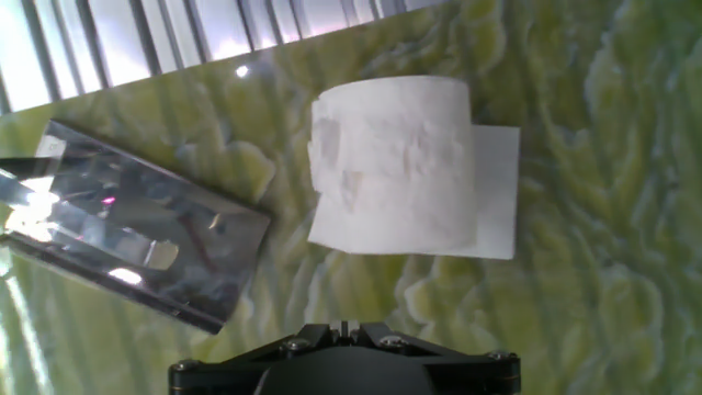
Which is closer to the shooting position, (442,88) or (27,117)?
(442,88)

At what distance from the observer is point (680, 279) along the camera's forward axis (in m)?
0.40

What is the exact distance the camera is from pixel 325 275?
39.2cm

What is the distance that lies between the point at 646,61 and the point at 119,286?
45.3 cm

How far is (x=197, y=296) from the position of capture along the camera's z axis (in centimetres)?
38.5

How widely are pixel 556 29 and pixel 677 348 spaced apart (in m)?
0.27

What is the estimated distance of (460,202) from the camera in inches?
12.16

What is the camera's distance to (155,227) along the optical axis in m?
0.38

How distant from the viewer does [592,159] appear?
399mm

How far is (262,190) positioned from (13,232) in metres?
0.19

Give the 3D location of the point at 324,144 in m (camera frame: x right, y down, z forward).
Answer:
(-0.018, -0.030, 0.305)

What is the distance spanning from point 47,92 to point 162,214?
0.432 feet

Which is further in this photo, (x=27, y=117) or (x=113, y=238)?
(x=27, y=117)

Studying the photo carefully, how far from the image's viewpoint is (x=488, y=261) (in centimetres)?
39.5

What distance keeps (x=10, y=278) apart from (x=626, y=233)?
486mm

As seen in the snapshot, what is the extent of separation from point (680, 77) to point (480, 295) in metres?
0.24

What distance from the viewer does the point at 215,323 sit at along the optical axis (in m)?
0.39

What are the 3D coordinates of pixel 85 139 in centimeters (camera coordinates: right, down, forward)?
(-20.4, -4.0, 37.7)

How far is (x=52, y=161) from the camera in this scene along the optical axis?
1.230 ft

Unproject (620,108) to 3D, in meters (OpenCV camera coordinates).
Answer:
(0.213, -0.068, 0.400)

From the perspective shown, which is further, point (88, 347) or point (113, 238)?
point (88, 347)
